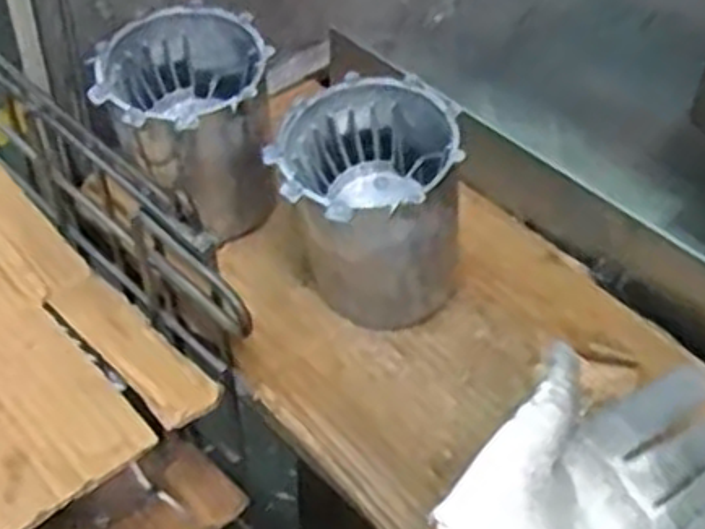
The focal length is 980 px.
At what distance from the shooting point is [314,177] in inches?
21.51

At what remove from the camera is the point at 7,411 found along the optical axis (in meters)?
0.522

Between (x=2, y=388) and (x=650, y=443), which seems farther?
(x=2, y=388)

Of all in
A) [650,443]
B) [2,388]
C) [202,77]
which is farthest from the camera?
[202,77]

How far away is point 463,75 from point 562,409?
0.871 ft

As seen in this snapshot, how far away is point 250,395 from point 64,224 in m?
0.184

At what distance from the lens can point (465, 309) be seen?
0.580 meters

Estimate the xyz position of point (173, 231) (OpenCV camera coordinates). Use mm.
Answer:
(-91, -17, 496)

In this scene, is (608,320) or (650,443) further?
(608,320)

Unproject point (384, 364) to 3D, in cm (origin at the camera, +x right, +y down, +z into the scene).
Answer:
(1.7, 5.5, 54.7)

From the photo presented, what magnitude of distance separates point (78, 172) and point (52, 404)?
17.2cm

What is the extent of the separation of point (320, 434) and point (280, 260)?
0.134 metres

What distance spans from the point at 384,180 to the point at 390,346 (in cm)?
9.5

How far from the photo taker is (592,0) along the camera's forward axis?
70.9 centimetres

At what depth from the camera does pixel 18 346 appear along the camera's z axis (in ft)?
1.815

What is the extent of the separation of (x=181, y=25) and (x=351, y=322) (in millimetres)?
203

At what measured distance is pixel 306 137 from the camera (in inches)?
21.10

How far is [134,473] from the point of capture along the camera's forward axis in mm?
637

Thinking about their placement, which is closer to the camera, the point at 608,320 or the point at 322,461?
the point at 322,461

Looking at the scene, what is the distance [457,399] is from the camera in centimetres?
53.5

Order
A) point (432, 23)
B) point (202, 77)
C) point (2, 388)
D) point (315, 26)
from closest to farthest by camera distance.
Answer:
point (2, 388) < point (202, 77) < point (432, 23) < point (315, 26)

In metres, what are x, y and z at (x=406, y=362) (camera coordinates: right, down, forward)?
(0.030, 0.054, 0.551)

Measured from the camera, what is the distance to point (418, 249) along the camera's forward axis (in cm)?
51.3
